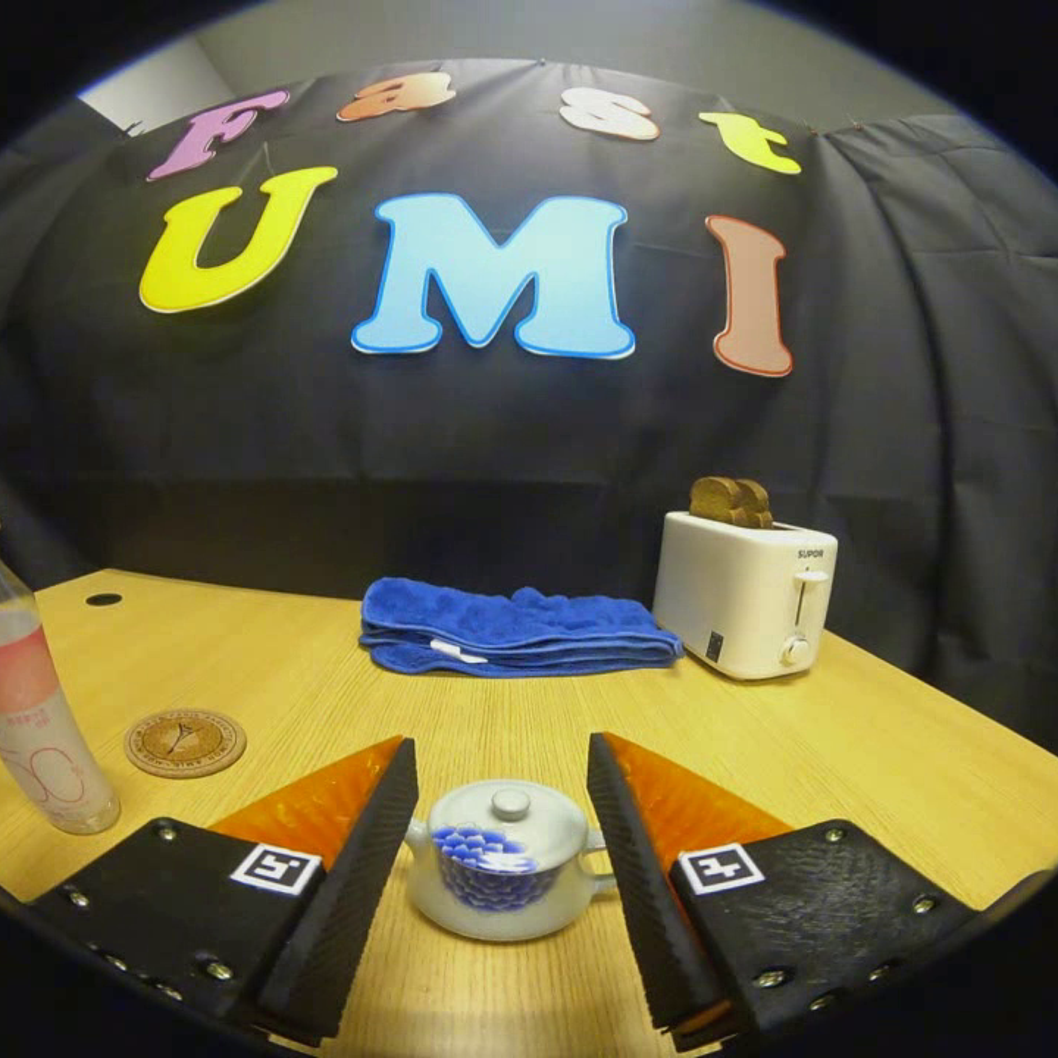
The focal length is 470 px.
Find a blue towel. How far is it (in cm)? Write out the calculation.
Pixel: (537, 634)
Edges: (364, 623), (676, 638)
Apparent size = √((676 - 364)² + (638 - 623)²) = 312 px
Physical size ≈ 32.7 cm
Depth = focal length × physical size / apparent size = 470 × 32.7 / 312 = 49.3 cm
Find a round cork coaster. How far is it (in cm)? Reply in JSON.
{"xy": [184, 744], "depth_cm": 23.4}
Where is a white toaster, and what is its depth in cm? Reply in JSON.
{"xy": [745, 578], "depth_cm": 40.1}
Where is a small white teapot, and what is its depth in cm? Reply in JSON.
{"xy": [504, 883], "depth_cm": 11.1}
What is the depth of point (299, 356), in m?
0.563
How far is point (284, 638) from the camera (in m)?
0.463
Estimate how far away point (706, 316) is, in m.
0.575
